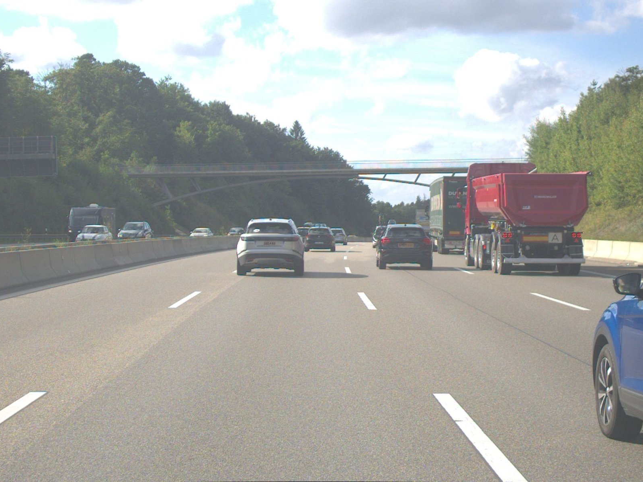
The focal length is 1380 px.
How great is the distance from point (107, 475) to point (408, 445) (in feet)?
7.22

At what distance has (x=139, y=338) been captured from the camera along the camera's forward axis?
701 inches

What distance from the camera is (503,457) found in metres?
8.95

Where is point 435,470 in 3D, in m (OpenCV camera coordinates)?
(0.71, 1.41, 8.55)

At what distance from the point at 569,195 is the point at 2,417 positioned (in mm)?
30238

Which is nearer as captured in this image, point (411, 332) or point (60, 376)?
point (60, 376)

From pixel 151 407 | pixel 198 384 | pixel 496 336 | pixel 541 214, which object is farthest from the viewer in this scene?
pixel 541 214

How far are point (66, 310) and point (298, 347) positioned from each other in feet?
24.6

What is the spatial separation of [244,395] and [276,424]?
1.74 metres

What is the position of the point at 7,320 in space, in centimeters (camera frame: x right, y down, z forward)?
(-472, 119, 2065)

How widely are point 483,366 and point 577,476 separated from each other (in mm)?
5985

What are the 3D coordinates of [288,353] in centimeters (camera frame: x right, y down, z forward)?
(-38, 130, 1595)

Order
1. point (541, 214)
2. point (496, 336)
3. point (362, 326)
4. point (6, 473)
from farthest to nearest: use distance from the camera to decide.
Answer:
point (541, 214)
point (362, 326)
point (496, 336)
point (6, 473)

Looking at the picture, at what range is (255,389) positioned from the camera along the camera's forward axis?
489 inches

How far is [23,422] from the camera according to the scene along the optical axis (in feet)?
34.0

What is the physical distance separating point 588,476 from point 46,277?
2613cm

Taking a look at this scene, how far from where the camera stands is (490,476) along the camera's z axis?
8.35 m

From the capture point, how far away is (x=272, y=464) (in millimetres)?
8761

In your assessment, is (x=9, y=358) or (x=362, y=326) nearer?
(x=9, y=358)

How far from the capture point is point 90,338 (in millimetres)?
17739

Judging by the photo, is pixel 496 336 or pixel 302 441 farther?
pixel 496 336

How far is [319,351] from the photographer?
638 inches

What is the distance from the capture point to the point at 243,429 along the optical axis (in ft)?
33.1
